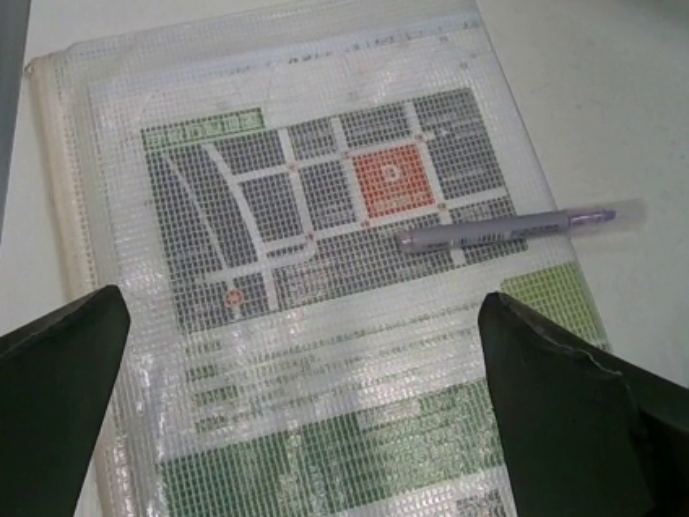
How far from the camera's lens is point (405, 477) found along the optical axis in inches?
10.92

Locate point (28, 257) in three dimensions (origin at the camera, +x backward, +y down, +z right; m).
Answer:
(-0.295, 0.000, -0.149)

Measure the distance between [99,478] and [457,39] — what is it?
27.7 cm

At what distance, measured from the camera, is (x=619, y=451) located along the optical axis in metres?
0.08

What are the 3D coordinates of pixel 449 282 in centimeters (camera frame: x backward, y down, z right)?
(-30.3, 1.1, 4.9)

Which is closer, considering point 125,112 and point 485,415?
point 485,415

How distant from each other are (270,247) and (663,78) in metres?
0.23

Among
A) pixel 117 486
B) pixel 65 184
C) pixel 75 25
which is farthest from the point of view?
pixel 75 25

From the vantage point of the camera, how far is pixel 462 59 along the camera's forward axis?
337mm

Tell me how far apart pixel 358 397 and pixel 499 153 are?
5.56 inches

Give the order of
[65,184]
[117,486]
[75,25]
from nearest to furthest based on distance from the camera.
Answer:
1. [117,486]
2. [65,184]
3. [75,25]

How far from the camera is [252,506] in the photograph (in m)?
0.27

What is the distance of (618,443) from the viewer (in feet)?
0.27

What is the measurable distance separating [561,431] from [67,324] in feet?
0.29

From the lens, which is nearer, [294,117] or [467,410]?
[467,410]

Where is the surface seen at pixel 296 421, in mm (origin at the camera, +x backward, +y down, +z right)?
(-280, 71, -21)

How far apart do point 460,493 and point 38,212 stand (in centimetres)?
23.4

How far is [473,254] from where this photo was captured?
30.7cm

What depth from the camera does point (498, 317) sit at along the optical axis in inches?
5.50

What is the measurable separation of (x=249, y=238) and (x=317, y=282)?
0.04m

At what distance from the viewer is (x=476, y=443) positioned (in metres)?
0.28

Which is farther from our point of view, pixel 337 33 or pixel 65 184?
pixel 337 33

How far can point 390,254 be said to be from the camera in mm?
305
